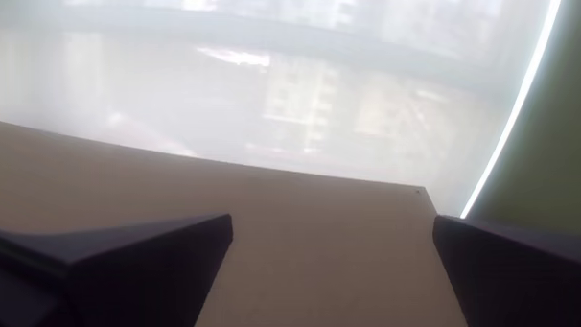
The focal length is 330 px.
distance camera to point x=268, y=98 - 710 millimeters
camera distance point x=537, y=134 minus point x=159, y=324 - 630 millimeters
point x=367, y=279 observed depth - 398 millimeters
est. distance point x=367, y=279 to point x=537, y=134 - 670 millimeters
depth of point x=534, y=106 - 661 millimeters
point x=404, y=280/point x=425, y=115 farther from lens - point x=425, y=115
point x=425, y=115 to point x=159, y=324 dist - 744 millimeters
